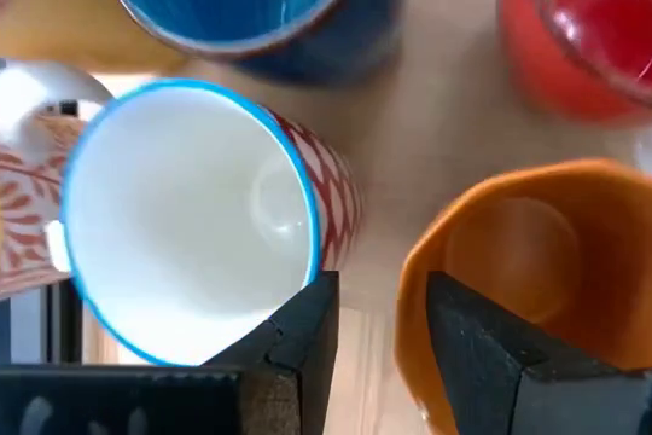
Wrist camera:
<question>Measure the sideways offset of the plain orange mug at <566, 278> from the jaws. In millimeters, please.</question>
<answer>87 right</answer>
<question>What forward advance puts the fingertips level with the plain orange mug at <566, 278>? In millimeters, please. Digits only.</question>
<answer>60</answer>
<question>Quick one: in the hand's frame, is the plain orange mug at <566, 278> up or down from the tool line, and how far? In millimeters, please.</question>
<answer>29 down</answer>
